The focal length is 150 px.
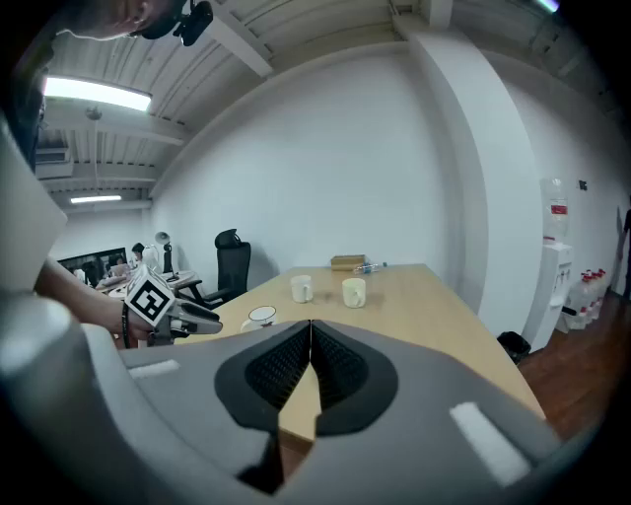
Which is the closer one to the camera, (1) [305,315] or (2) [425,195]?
(1) [305,315]

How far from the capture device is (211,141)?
1.397 m

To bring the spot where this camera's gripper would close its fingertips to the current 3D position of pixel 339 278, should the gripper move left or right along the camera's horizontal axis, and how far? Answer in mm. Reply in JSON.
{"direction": "right", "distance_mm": 154}

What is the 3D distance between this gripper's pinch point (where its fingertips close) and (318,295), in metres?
0.585

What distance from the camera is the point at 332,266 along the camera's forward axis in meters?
1.014

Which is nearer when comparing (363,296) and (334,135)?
(363,296)

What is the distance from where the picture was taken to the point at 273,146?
3.686ft

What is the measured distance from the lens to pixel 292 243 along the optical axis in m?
1.220

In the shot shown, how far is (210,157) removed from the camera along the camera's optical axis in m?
1.435

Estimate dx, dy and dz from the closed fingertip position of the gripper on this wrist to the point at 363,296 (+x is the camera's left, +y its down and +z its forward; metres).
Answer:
(-0.185, 0.120, 0.410)

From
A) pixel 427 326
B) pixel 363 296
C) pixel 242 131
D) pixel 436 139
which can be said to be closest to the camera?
pixel 427 326

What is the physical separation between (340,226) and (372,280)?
465 mm

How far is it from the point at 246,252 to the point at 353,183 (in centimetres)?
96.1

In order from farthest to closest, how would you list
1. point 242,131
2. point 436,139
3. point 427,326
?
point 242,131 → point 436,139 → point 427,326

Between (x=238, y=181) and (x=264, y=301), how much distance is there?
1.253 meters

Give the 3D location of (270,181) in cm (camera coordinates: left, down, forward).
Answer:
(37.8, -58.0, 119.2)

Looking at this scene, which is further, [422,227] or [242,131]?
[242,131]

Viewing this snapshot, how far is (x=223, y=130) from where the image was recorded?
1303 mm

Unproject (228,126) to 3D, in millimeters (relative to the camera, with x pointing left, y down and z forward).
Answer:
(985, -1399, 1270)

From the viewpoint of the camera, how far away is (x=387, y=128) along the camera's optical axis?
80.2 cm

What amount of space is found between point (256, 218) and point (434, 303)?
138.7cm

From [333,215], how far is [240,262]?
847mm

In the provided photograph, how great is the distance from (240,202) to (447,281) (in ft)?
6.168

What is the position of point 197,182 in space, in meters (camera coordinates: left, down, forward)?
(1.565, -0.888, 1.595)

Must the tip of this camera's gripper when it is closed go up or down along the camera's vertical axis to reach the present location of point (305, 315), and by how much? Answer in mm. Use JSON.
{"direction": "down", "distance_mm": 191}

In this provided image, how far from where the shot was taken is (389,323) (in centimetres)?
40.1

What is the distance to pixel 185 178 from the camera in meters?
1.704
